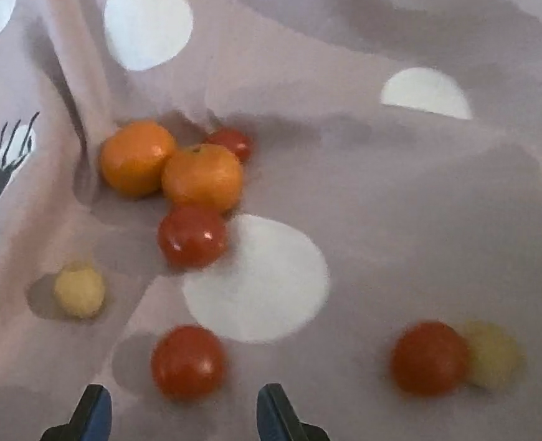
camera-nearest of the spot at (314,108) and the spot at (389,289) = spot at (389,289)
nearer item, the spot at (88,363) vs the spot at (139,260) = spot at (88,363)
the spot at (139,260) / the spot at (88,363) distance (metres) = 0.060
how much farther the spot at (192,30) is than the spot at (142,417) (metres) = 0.107
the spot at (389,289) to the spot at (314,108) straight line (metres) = 0.117
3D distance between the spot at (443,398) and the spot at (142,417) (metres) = 0.114
